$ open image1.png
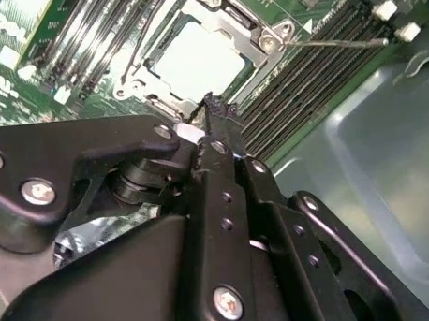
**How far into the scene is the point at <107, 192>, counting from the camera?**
10.6 cm.

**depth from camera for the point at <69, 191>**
7.2 cm.

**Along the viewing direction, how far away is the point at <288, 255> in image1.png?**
8.6 cm.

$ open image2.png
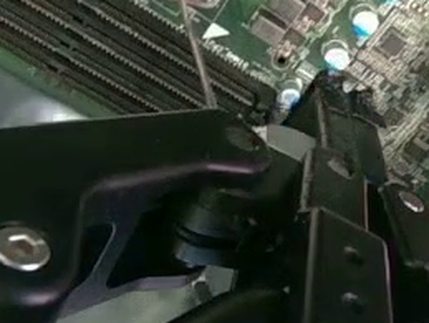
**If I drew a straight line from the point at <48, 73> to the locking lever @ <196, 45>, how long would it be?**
5.3 cm.

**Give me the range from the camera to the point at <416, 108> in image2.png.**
22.0 cm.

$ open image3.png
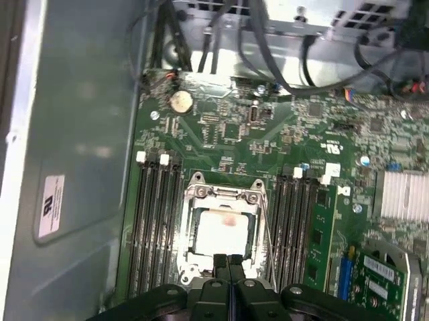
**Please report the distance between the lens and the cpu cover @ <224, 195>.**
23.7 cm.

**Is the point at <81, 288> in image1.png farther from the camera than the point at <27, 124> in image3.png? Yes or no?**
No.

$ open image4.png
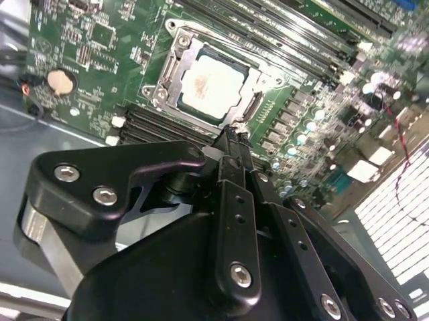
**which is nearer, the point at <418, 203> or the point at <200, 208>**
The point at <200, 208>.

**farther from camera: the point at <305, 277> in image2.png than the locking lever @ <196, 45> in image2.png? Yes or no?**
No.

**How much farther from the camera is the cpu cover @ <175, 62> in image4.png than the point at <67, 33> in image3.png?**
8.1 cm.

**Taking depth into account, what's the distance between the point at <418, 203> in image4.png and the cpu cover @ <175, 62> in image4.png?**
20.9 cm.

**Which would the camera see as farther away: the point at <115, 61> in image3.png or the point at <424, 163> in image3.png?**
The point at <424, 163> in image3.png.

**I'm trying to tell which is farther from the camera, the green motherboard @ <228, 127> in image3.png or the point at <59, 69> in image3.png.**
The green motherboard @ <228, 127> in image3.png.

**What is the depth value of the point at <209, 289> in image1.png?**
6.4 cm.

